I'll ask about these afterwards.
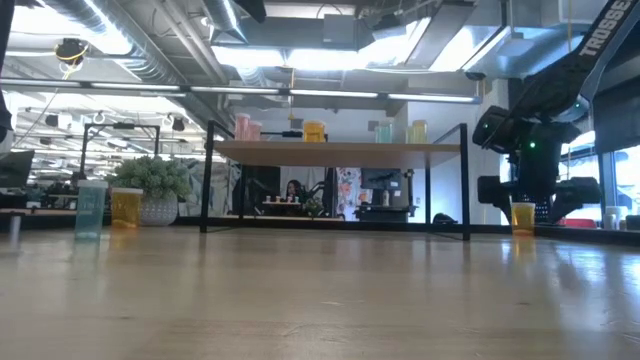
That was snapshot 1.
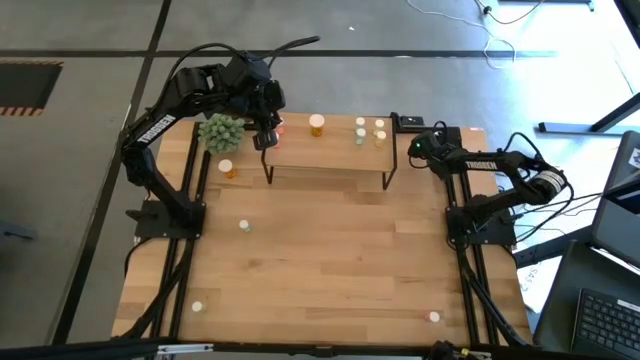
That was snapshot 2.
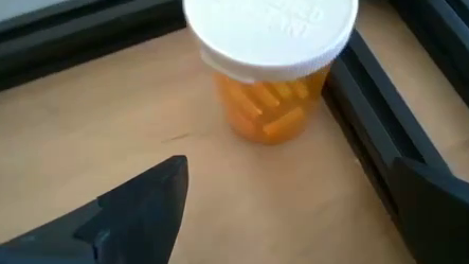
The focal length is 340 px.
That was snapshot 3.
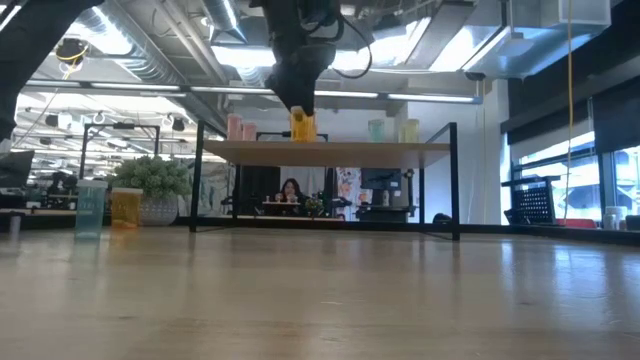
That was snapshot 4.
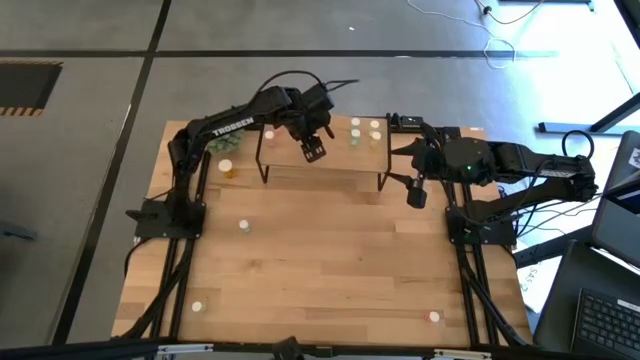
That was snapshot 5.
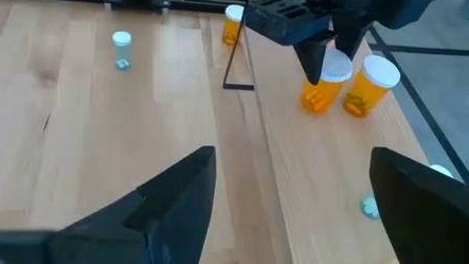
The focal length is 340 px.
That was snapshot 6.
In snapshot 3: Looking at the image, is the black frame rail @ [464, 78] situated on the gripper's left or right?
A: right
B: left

A: right

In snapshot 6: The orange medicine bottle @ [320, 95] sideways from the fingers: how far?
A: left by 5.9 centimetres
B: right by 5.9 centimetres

B: right by 5.9 centimetres

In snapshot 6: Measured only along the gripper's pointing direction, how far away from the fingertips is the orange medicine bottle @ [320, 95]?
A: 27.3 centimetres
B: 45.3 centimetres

A: 27.3 centimetres

